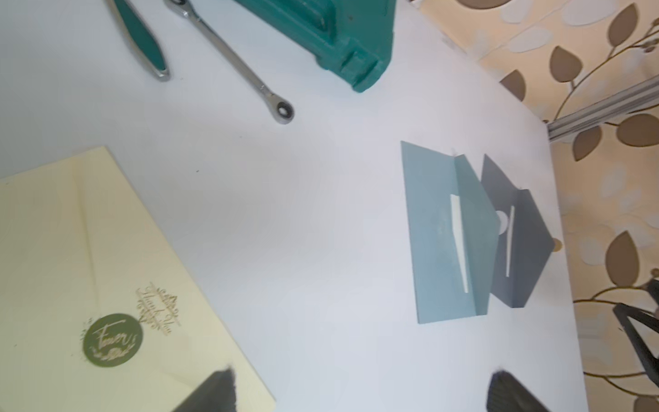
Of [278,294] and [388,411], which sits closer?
[278,294]

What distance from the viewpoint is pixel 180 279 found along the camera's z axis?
0.236 meters

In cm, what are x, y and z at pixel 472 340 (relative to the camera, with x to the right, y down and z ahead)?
(18.9, 16.5, 37.6)

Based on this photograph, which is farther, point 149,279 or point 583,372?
point 583,372

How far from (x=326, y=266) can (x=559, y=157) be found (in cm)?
75.0

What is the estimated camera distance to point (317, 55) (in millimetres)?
339

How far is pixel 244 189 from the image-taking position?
27.6 centimetres

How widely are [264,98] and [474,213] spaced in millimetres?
300

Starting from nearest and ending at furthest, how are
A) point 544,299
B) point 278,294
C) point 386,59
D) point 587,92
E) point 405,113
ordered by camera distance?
point 278,294 < point 386,59 < point 405,113 < point 544,299 < point 587,92

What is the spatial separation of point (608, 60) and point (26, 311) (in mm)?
880

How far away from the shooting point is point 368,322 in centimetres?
30.5

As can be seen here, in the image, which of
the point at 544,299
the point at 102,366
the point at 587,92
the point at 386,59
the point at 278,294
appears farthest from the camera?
the point at 587,92

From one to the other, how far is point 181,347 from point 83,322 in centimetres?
5.8

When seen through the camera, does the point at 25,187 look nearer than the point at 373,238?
Yes

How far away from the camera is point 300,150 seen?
313 mm

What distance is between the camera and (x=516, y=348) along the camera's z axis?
1.386 ft

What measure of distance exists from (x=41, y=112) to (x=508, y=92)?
2.351 feet

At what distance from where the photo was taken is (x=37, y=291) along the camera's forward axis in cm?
20.1

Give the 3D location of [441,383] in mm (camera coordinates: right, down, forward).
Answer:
(130, 191, 333)

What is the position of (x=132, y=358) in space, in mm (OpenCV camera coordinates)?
(-126, 93, 212)

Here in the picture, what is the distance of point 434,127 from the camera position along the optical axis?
0.447 meters

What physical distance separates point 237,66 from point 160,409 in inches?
10.30

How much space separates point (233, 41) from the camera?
0.306 meters
